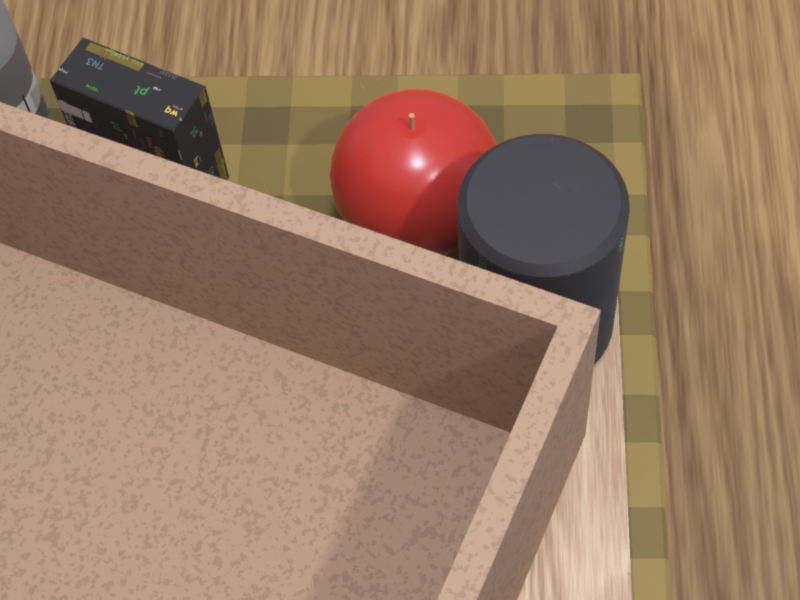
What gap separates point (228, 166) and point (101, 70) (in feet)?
0.308

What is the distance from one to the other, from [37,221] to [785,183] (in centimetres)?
94.4

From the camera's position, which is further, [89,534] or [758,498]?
[758,498]

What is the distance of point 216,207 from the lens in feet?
2.170

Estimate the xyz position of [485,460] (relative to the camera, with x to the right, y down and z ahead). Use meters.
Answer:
(0.040, 0.075, 0.722)

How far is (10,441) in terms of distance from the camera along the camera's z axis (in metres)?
0.740

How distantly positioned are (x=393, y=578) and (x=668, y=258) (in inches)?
33.15

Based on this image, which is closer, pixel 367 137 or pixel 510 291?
pixel 510 291

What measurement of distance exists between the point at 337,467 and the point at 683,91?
0.955 m

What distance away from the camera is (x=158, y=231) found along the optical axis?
70.6 cm

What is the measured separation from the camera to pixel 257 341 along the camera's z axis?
0.760 metres

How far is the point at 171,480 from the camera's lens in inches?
28.57

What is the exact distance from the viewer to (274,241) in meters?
0.665

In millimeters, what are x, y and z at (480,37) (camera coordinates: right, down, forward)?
(84, -275, 1626)

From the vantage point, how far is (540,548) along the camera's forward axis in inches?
27.67

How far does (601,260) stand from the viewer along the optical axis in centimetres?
65.5

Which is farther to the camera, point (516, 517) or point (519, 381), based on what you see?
point (519, 381)

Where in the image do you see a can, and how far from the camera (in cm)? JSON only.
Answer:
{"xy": [548, 220], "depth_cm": 66.0}
